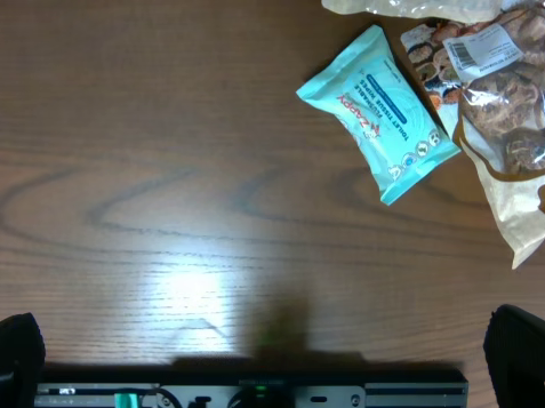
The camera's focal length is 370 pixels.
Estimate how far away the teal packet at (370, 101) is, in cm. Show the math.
Physical span ~ 12.3 cm
Endpoints: (336, 58), (428, 173)
Span in the image = sqrt((428 - 336)**2 + (173 - 58)**2) = 147 px
Depth = focal length * physical span / span in the image = 370 * 12.3 / 147 = 31.0 cm
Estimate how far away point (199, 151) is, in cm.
33.9
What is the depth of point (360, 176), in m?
0.342
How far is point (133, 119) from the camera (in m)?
0.334
